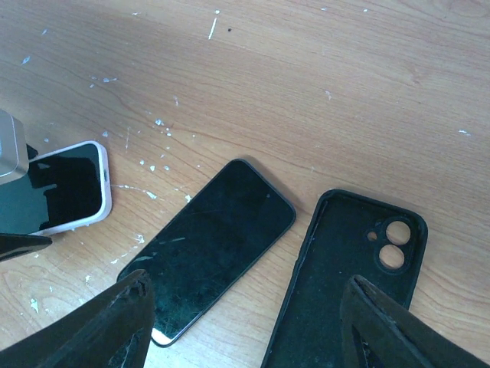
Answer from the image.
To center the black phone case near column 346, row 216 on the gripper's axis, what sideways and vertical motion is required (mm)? In the end effector's frame, pointing the fingers straight at the black phone case near column 346, row 216 calls for a shift of 71 millimetres to the right and 49 millimetres down.
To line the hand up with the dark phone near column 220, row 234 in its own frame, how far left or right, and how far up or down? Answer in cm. To line the gripper up with the dark phone near column 220, row 234 in its own frame, it should move 2.2 centimetres to the left and 6.9 centimetres down.
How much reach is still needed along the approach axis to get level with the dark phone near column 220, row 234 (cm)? 11.7 centimetres along the approach axis.
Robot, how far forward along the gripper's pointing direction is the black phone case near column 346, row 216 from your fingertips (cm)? 11.2 centimetres in the pointing direction.
